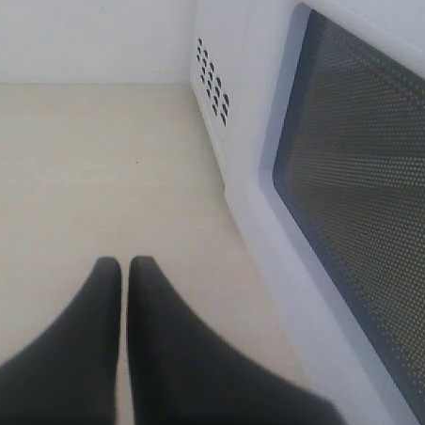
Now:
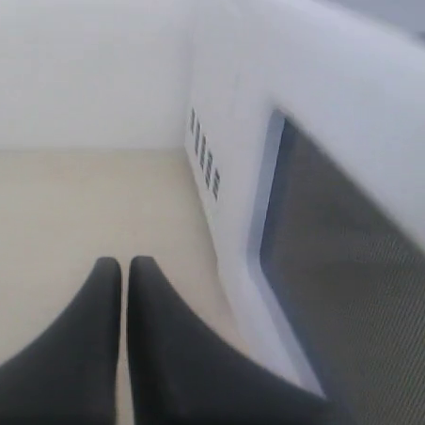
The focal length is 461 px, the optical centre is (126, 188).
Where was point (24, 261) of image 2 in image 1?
[22, 192]
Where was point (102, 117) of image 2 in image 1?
[101, 47]
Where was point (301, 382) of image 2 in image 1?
[321, 295]
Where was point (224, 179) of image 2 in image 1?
[234, 99]
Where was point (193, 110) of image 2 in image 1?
[199, 39]
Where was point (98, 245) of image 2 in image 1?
[99, 177]
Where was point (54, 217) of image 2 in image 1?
[52, 150]
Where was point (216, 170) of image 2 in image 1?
[225, 93]
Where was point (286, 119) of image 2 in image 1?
[313, 10]
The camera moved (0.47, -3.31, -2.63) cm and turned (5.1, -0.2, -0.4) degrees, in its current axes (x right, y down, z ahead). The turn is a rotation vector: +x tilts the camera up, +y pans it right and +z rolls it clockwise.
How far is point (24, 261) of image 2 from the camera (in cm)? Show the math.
Same point in image 1: (22, 192)
Lens distortion: small
Corrected for the turn = (22, 192) rotated by (-5.1, 0.2, 0.4) degrees = (23, 232)
Shift in y = 232 - 261 = -29 px
Pixels from centre = 232 - 188 = 44 px
Depth = (focal length * move down - pixels from centre * move ahead) / shift = (461 * (-3.31) - 44 * (-2.63)) / (-29) = (-1525.91 - (-115.72)) / (-29) = -1410.19 / (-29) = 48.6 cm
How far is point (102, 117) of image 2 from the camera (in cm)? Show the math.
Same point in image 1: (101, 47)
Lens distortion: small
Corrected for the turn = (101, 47) rotated by (-5.1, 0.2, 0.4) degrees = (104, 91)
Shift in y = 91 - 117 = -26 px
Pixels from centre = 91 - 188 = -97 px
Depth = (focal length * move down - pixels from centre * move ahead) / shift = (461 * (-3.31) - (-97) * (-2.63)) / (-26) = (-1525.91 - 255.11) / (-26) = -1781.02 / (-26) = 68.5 cm
